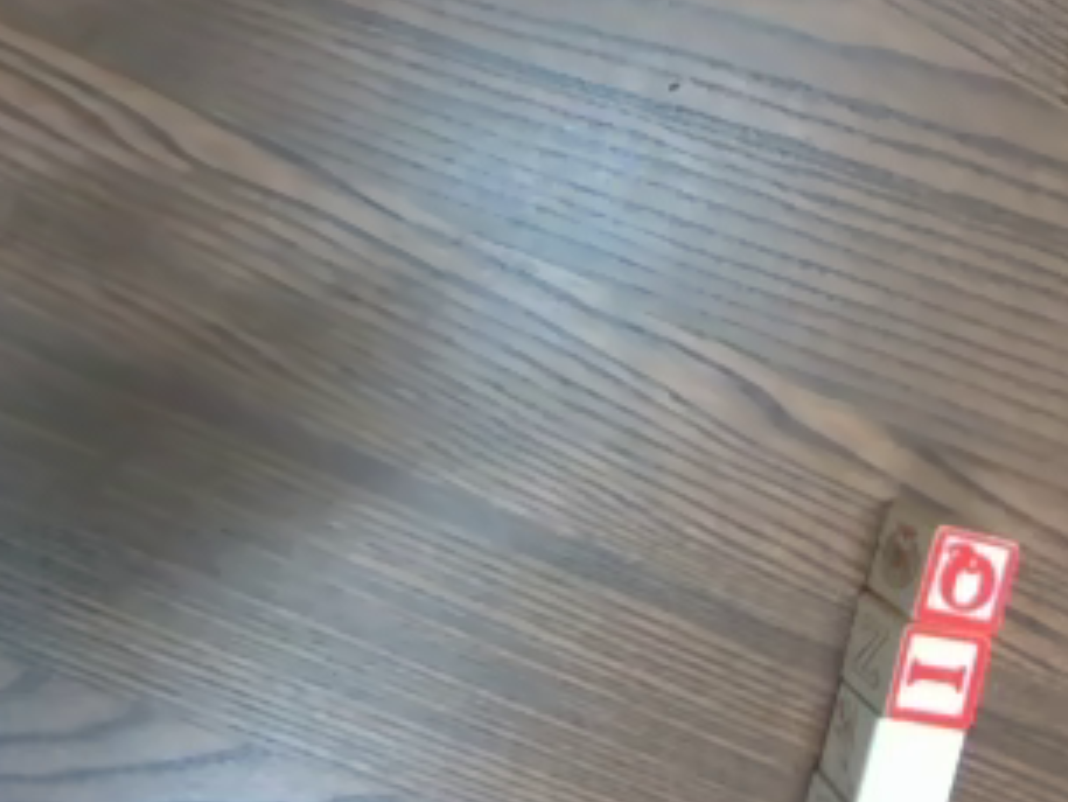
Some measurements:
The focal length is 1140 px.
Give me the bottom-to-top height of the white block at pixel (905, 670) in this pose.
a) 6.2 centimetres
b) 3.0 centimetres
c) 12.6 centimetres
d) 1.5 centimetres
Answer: b
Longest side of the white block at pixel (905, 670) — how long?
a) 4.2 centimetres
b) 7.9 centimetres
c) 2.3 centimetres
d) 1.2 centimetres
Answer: a
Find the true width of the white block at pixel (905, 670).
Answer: 2.9 centimetres
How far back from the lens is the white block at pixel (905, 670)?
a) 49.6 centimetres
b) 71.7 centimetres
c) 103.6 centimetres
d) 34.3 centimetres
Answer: d
